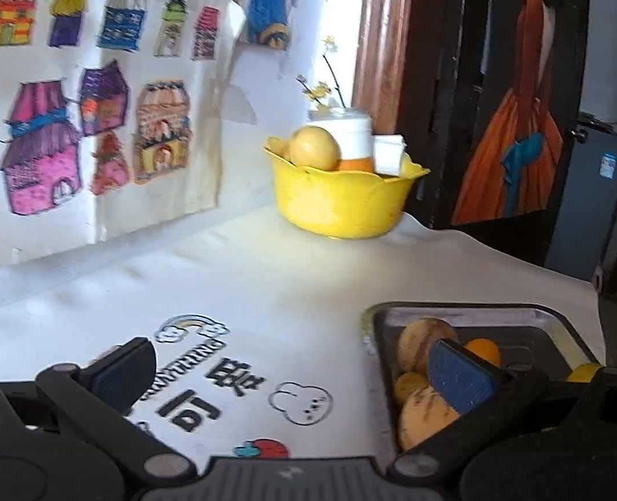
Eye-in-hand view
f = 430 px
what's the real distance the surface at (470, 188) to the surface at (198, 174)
67.9 cm.
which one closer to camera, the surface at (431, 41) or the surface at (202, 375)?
The surface at (202, 375).
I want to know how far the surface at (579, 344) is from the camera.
31.4 cm.
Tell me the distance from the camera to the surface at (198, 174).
47.9 cm.
